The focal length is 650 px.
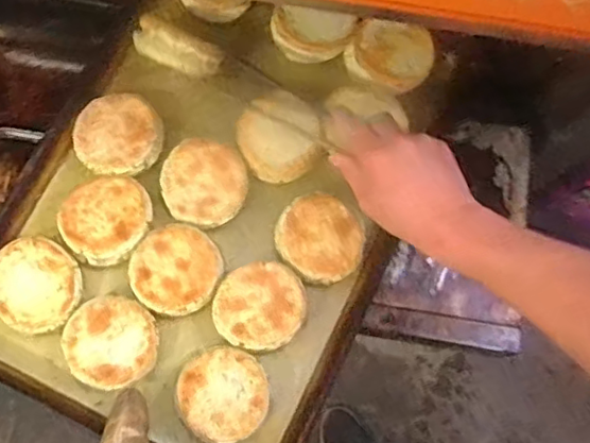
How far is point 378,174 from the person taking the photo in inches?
24.16

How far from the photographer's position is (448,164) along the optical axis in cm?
61.1

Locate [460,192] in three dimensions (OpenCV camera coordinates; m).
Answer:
(0.143, -0.024, 0.602)

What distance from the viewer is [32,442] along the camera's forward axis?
4.856 feet

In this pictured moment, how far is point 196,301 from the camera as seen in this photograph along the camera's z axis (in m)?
0.69

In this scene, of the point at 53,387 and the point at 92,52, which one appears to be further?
the point at 92,52

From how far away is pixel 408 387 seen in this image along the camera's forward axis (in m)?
1.59

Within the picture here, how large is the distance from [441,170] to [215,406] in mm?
322

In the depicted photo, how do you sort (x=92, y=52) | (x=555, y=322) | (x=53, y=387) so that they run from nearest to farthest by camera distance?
(x=555, y=322) < (x=53, y=387) < (x=92, y=52)

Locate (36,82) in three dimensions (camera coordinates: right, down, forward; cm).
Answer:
(-31.4, -16.9, 77.2)

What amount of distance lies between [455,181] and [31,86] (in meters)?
0.51

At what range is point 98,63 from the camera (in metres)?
0.75

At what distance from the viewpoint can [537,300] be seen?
0.55m

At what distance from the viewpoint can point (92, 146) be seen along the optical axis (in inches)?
28.68

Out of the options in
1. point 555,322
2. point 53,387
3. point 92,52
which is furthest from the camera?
point 92,52

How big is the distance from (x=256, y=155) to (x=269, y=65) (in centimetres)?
18.7

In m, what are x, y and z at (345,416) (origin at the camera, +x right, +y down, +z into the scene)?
(0.117, 0.466, 1.553)

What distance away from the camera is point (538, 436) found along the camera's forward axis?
5.383 feet

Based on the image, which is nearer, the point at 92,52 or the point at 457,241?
the point at 457,241

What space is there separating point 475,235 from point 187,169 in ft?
1.06

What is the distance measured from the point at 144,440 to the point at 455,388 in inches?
45.34

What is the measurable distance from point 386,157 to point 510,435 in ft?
4.08
